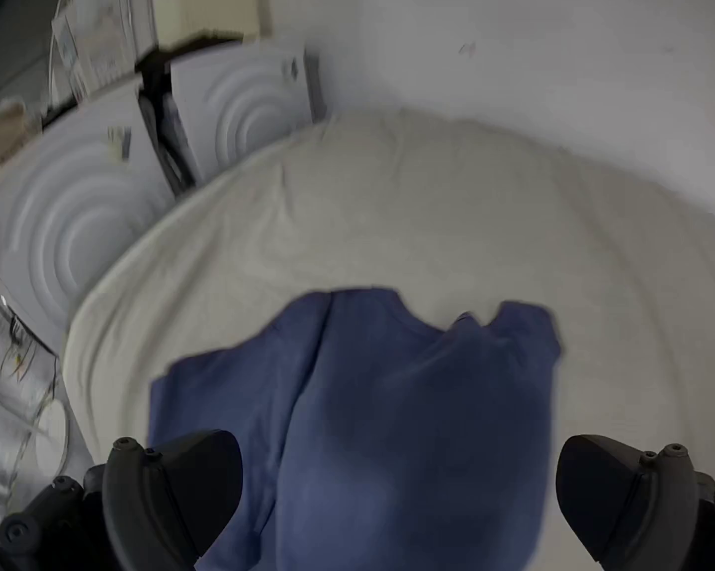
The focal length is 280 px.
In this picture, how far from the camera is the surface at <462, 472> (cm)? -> 16.0 cm
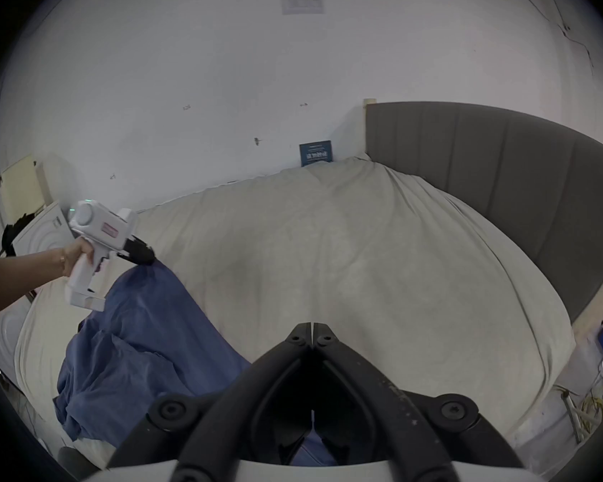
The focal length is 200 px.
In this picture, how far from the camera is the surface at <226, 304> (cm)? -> 32.4 cm
